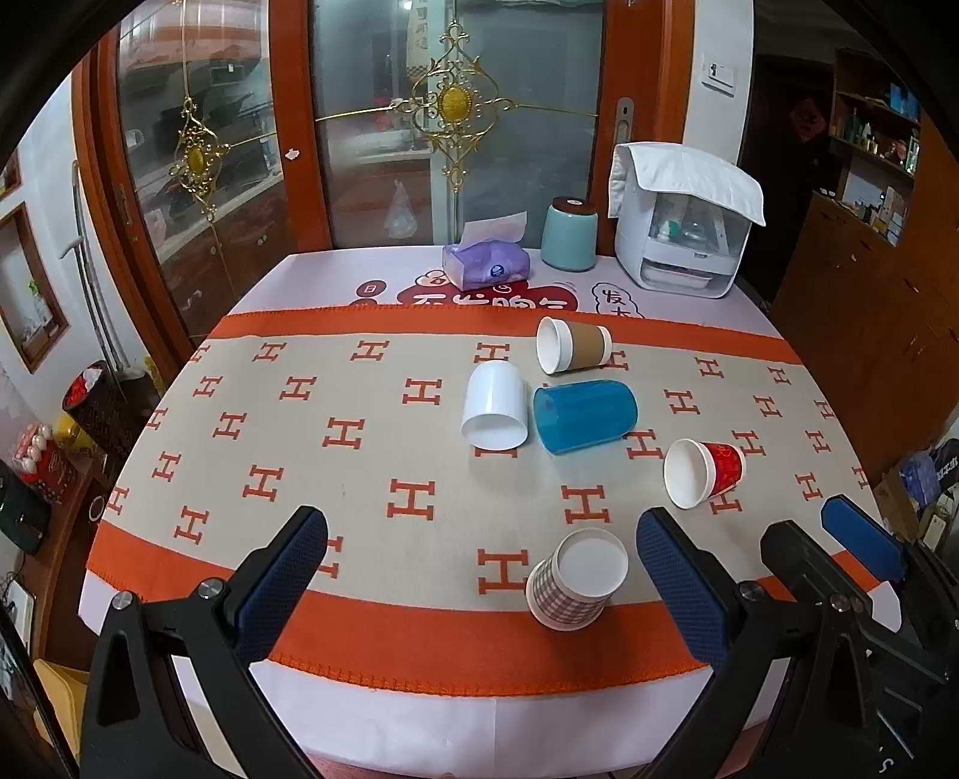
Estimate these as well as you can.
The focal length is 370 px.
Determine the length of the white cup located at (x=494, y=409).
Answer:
9.9 centimeters
